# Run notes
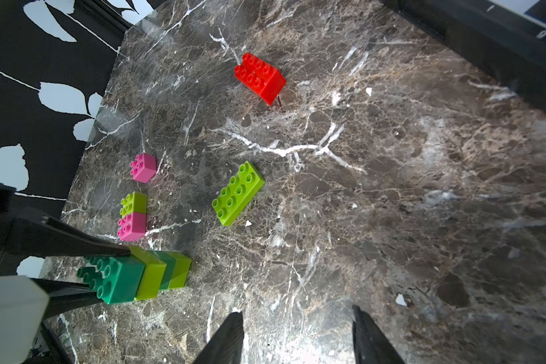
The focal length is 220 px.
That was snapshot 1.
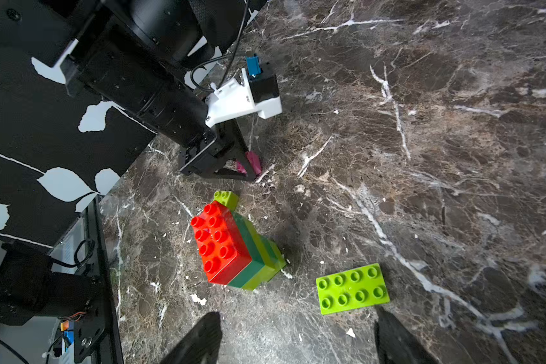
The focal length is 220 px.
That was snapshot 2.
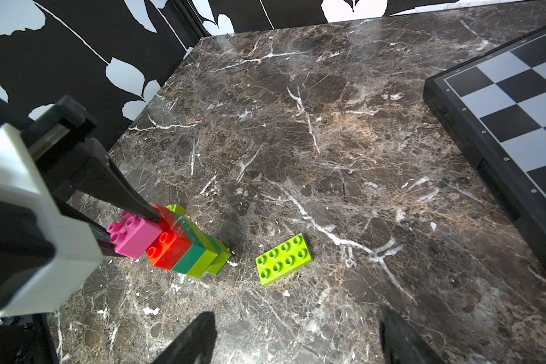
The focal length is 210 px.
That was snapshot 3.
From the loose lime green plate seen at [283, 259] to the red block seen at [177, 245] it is 0.11 meters.
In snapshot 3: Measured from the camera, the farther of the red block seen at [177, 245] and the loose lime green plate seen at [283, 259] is the loose lime green plate.
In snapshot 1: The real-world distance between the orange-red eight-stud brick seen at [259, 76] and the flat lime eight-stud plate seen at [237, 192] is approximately 0.12 meters.
